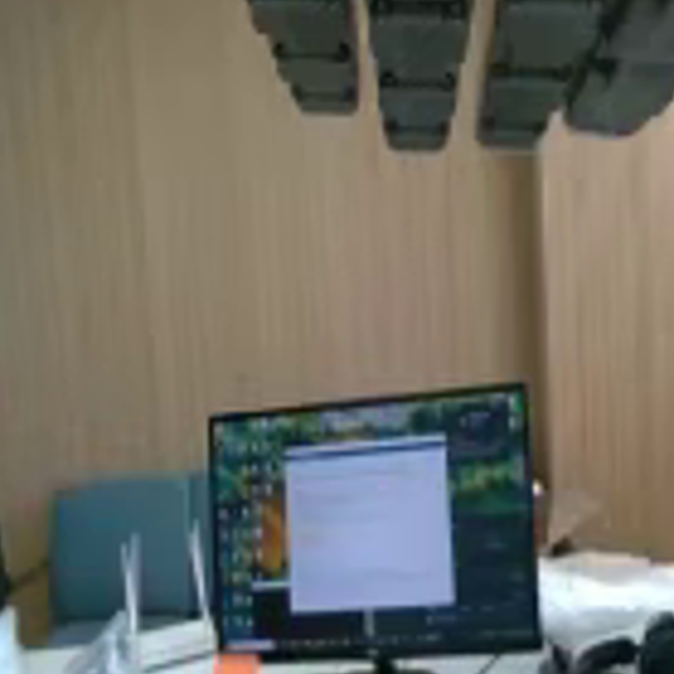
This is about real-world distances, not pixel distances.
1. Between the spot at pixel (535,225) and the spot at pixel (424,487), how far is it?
It comes to 172.1 centimeters.
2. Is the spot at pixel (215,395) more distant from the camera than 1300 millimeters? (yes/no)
yes
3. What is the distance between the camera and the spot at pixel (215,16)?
Depth: 273.6 centimeters.
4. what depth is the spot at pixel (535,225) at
Around 257.6 centimeters.
